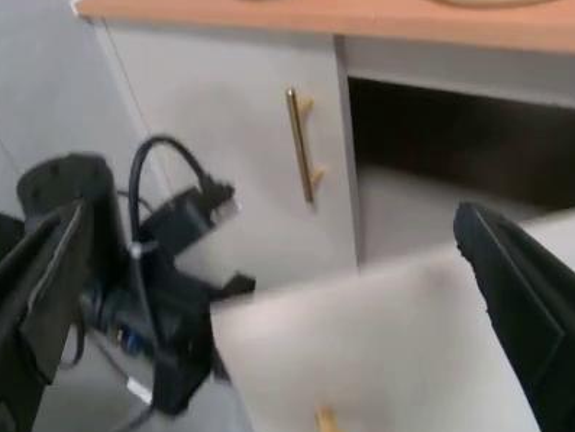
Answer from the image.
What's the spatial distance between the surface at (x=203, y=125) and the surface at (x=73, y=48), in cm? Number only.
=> 23.0
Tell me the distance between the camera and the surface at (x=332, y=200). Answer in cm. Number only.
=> 59.4
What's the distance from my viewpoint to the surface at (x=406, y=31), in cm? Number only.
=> 38.0
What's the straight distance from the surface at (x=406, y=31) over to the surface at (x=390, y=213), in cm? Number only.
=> 41.5
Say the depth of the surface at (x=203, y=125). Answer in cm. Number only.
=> 67.0
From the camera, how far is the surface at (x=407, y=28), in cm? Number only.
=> 37.9
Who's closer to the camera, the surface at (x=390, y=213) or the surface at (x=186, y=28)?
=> surface at (x=186, y=28)
